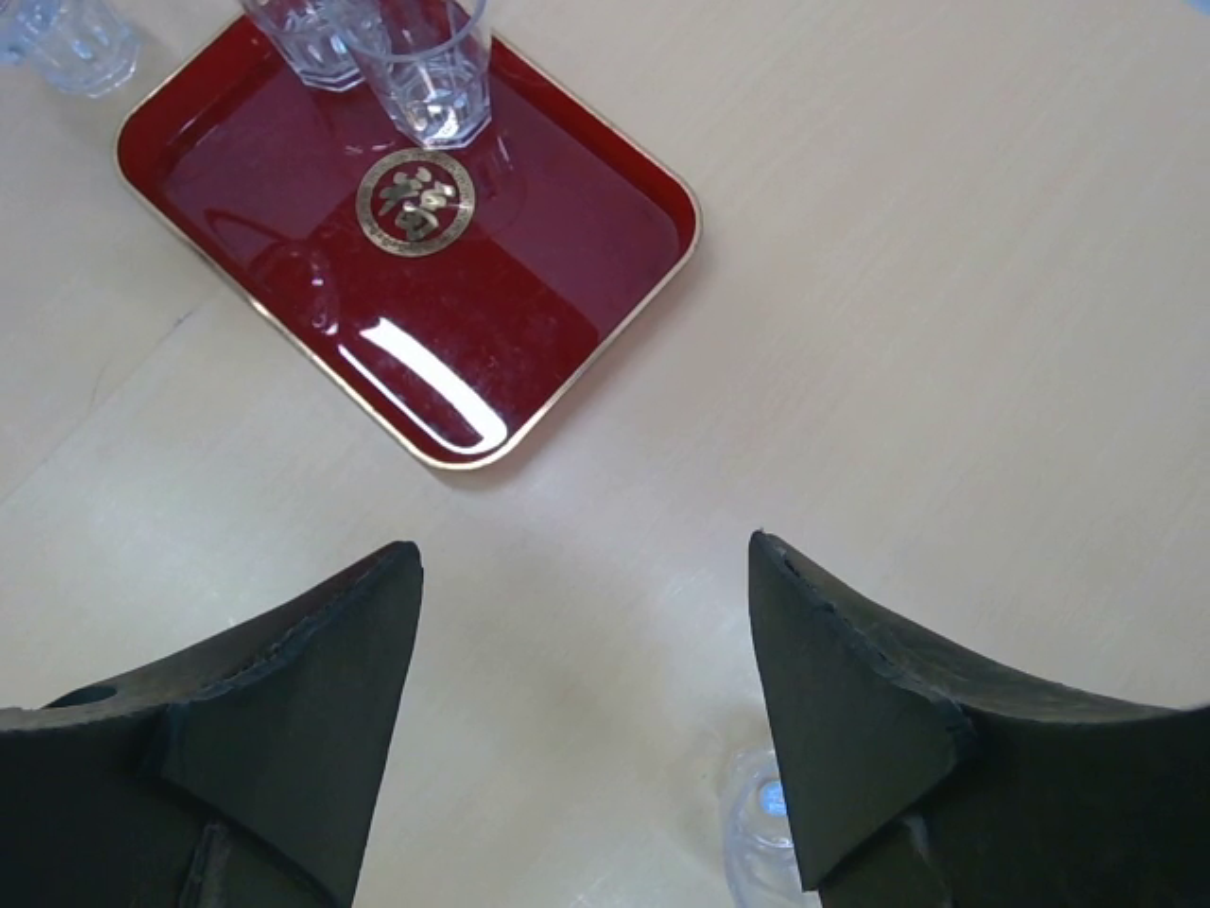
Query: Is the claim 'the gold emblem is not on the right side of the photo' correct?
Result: Yes
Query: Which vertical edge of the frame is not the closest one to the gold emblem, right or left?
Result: Right
